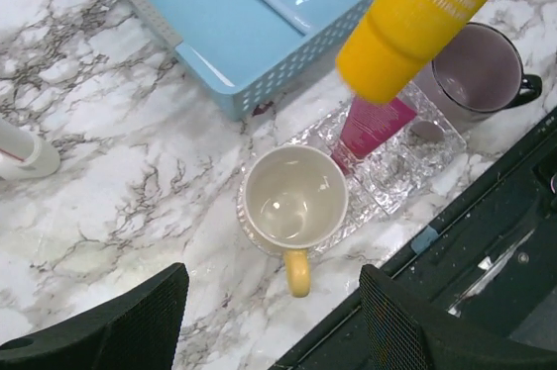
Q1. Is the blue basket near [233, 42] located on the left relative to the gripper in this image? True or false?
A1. True.

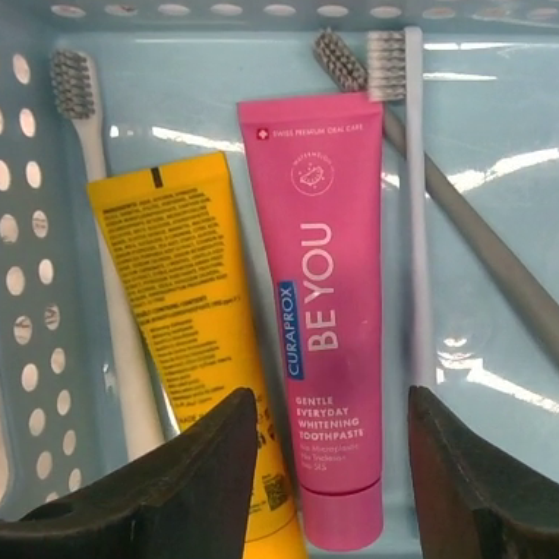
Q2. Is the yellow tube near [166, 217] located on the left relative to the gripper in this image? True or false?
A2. True.

